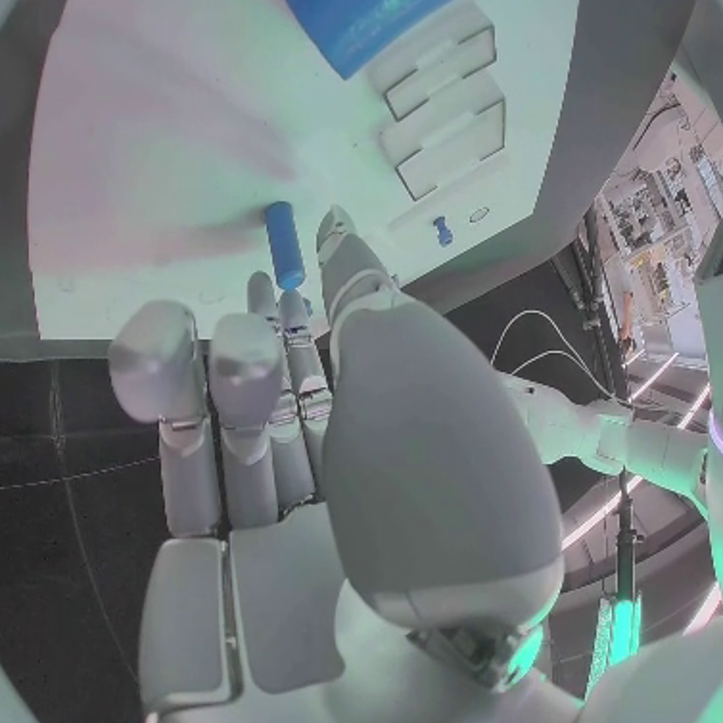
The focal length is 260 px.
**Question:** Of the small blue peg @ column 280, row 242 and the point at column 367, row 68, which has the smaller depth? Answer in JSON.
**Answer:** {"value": "point at column 367, row 68"}

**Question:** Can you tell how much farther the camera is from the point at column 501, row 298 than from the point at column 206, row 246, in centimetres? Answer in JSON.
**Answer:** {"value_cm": 54}

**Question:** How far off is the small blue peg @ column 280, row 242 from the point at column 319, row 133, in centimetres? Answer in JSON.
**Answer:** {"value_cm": 5}

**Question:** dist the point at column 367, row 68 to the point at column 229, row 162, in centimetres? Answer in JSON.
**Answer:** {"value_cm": 8}

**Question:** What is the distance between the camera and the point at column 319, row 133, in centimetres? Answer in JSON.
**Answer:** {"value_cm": 11}

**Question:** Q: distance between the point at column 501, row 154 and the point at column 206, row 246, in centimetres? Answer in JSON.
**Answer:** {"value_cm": 22}

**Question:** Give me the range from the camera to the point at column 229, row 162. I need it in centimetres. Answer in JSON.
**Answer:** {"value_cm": 10}

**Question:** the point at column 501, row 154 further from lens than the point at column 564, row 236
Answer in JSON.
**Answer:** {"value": false}

